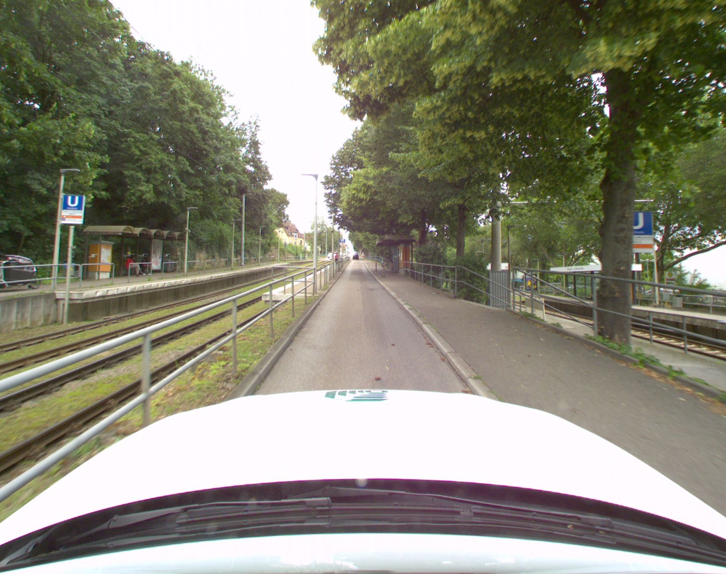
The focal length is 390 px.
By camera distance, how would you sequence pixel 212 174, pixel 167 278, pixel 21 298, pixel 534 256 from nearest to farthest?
pixel 21 298 → pixel 167 278 → pixel 212 174 → pixel 534 256

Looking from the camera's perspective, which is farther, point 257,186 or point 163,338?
point 257,186

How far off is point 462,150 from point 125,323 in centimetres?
1202

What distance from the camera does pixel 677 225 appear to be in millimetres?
31523

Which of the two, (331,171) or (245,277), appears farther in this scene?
(245,277)

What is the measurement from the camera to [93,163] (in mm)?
18530

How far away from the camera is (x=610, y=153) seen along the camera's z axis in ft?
17.6

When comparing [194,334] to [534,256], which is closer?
[194,334]

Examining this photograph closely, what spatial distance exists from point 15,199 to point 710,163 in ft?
127

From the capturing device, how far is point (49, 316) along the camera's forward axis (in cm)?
1249

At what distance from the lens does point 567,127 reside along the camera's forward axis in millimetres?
5589

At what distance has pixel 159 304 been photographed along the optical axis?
19.1m

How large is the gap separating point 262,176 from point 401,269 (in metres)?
25.5

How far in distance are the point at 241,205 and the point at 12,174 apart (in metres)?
24.3

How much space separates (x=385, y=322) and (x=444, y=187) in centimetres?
747

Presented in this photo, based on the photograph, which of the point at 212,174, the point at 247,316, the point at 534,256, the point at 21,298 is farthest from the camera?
the point at 534,256

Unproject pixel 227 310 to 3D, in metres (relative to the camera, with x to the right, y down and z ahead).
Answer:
(-5.46, 0.89, 15.62)

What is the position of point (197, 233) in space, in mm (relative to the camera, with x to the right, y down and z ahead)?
(-13312, -4285, 30507)

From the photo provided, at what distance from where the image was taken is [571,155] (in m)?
7.70

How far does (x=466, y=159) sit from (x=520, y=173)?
1213 millimetres

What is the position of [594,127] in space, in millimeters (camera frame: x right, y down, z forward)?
(3473, -2365, 5721)

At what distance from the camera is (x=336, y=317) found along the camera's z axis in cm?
881

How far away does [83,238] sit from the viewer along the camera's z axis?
22043 mm
